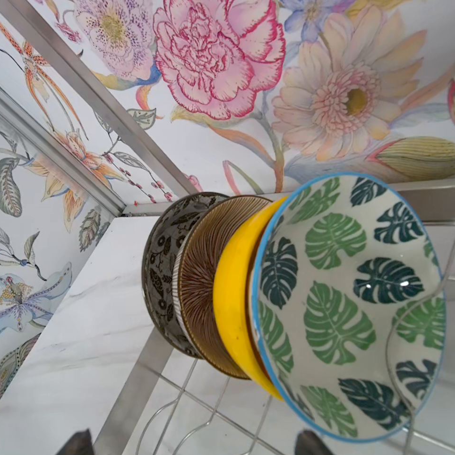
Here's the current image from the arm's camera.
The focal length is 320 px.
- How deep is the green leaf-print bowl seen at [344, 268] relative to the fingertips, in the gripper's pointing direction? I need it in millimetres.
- Approximately 117 millimetres.
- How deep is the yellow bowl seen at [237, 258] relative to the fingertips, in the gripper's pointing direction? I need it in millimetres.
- Approximately 82 millimetres.
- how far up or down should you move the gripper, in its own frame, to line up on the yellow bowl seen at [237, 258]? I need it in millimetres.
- Go 23 millimetres up.
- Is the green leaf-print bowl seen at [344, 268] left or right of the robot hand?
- From what I can see, right.
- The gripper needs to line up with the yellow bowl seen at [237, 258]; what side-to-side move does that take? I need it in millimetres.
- That's 22 millimetres right.
